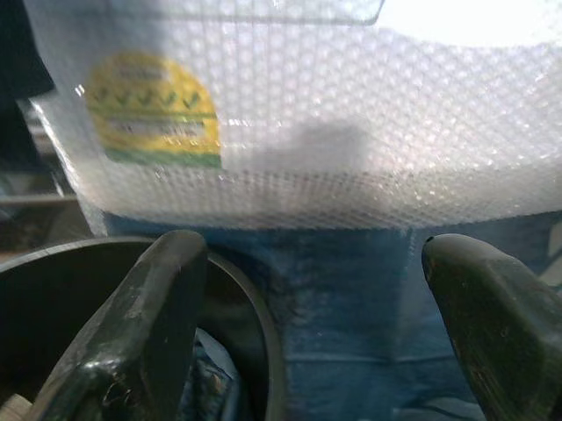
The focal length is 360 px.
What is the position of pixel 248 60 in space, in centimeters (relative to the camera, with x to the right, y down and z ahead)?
(-2.3, -8.6, 19.9)

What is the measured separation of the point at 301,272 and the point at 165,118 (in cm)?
20.2

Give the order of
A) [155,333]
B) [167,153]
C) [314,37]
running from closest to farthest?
[155,333], [314,37], [167,153]

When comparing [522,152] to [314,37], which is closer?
[314,37]

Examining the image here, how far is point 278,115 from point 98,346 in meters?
0.190

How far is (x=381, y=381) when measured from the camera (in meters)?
0.461

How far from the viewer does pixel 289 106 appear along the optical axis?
0.727 ft

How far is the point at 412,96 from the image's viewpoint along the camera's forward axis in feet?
0.731

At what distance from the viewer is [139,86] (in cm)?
20.8

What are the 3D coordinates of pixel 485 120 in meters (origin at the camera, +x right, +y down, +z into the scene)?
(0.133, -0.062, 0.237)

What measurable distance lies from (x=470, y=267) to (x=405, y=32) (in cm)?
16.5

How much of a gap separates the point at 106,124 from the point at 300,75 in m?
0.130

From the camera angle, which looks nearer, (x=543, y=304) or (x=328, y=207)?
(x=543, y=304)

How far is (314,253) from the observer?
0.338 metres

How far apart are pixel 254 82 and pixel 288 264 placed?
19.3 cm

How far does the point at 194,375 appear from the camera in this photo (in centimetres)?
30.9

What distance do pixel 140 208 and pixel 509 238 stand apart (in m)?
0.347

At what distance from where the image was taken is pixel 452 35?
19.8 cm

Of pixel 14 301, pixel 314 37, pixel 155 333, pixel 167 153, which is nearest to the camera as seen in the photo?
pixel 155 333

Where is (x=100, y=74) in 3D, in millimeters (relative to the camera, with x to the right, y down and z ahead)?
(-110, -81, 205)

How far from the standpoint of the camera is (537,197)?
304mm

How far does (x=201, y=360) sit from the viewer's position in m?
0.308

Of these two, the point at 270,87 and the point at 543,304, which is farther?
the point at 270,87
